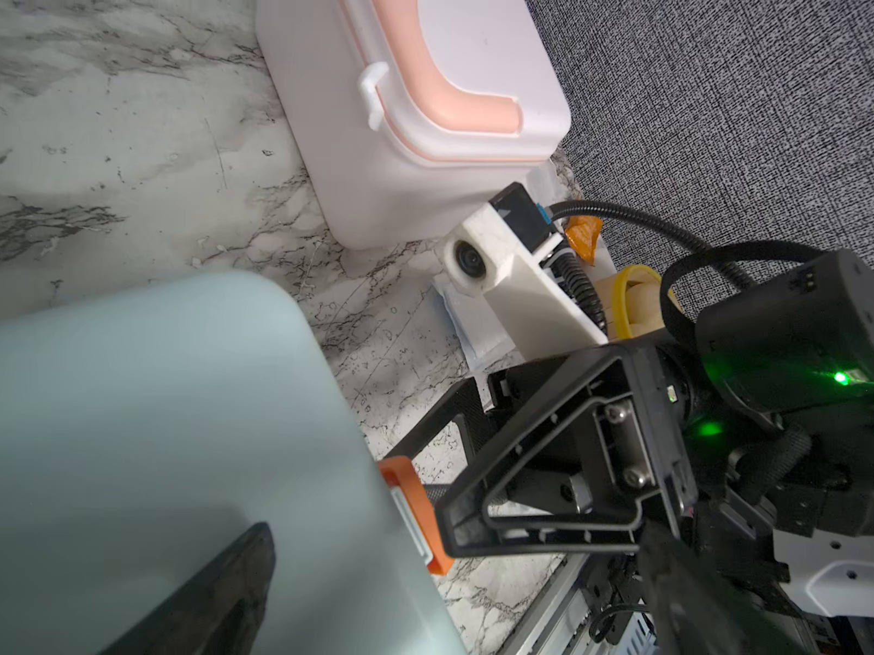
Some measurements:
Query: Give the lateral move that would center the gripper on the lid.
Result: Right 1.3 cm
Query: Along the approach vector, what's the offset from the TCP to the lid?
Result: 17.4 cm
Query: by how far is the lid above or below the gripper axis in the wrist cam image
Result: Up 10.7 cm
